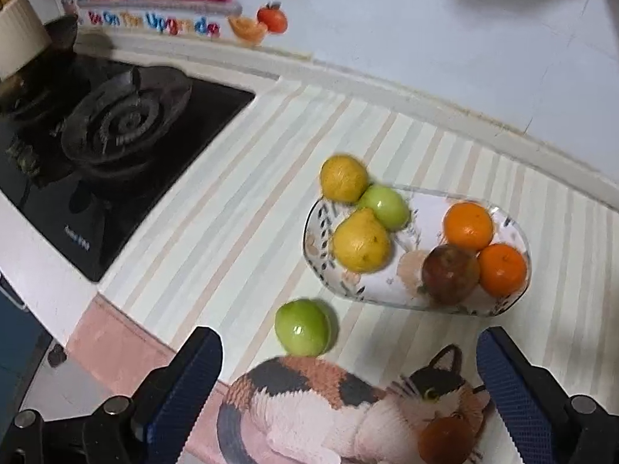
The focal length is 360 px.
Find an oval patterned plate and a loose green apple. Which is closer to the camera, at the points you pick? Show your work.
Oval patterned plate: at (518, 236), depth ≈ 41.8 cm
Loose green apple: at (303, 326), depth ≈ 32.6 cm
Compare the depths: 32.6 < 41.8
Closer to the camera: loose green apple
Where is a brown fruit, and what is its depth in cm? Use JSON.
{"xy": [447, 443], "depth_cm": 27.4}
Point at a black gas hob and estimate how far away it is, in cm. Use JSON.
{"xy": [110, 148], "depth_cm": 46.2}
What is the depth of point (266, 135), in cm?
51.8
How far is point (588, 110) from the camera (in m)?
0.403
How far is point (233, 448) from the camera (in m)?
0.301
